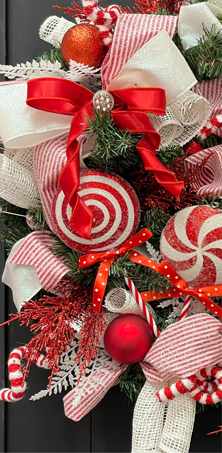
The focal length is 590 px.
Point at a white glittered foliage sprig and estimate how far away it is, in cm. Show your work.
Pixel: (74, 370)
Edges: (31, 398), (105, 350)
Size in pixels = √((105 − 31)² + (398 − 350)²) = 88 px
True size ≈ 13.5 cm
Depth = focal length × true size ÷ size in pixels = 590 × 13.5 ÷ 88 = 90.5 cm
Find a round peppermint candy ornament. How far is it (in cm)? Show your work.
Pixel: (103, 209)
Edges: (62, 239), (132, 190)
Size in pixels = √((132 − 62)² + (239 − 190)²) = 85 px
True size ≈ 11.8 cm
Depth = focal length × true size ÷ size in pixels = 590 × 11.8 ÷ 85 = 81.9 cm
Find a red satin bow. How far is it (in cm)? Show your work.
Pixel: (123, 119)
Edges: (48, 79), (177, 197)
Size in pixels = √((177 − 48)² + (197 − 79)²) = 175 px
True size ≈ 23.1 cm
Depth = focal length × true size ÷ size in pixels = 590 × 23.1 ÷ 175 = 77.9 cm
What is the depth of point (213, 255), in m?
0.785
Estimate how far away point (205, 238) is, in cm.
78.8
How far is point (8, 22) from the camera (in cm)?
103.0
